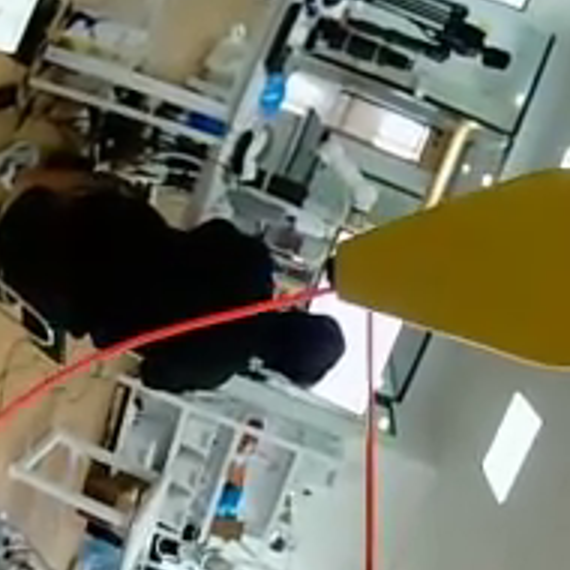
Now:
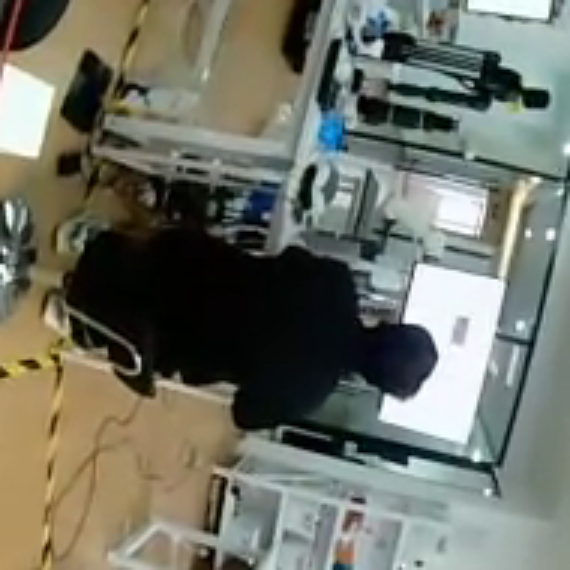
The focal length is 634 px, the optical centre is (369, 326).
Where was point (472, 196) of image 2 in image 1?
[416, 123]
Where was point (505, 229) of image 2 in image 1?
[443, 159]
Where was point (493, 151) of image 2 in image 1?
[444, 93]
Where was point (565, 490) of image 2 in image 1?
[457, 440]
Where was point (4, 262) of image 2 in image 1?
out of view
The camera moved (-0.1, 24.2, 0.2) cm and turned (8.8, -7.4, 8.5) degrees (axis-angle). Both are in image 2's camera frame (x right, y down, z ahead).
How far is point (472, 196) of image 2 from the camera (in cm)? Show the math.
In image 1: (416, 123)
Lens distortion: too large to triangulate
Estimated depth: about 611.4 cm
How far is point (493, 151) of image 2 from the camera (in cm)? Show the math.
In image 1: (444, 93)
Lens distortion: too large to triangulate
Estimated depth: about 602.0 cm
